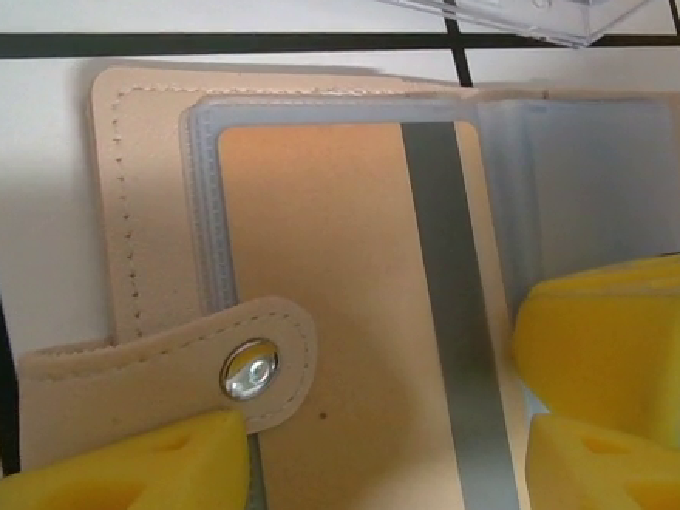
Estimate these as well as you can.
The tan credit card seen at (336,292) and point (643,444): which of them is farther from the lens? Answer in JSON.
=> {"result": "tan credit card seen at (336,292)"}
Could you estimate how far the snap strap seen at (251,370) is from the camera, in inches? Answer in JSON.
=> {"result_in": 3.8}
I'd like the distance from the camera to the card holder seen at (144,184). In inches, please. Answer in JSON.
=> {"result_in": 3.9}
For this image, determine the depth of point (204,19). In inches, please. Answer in JSON.
=> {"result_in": 4.2}
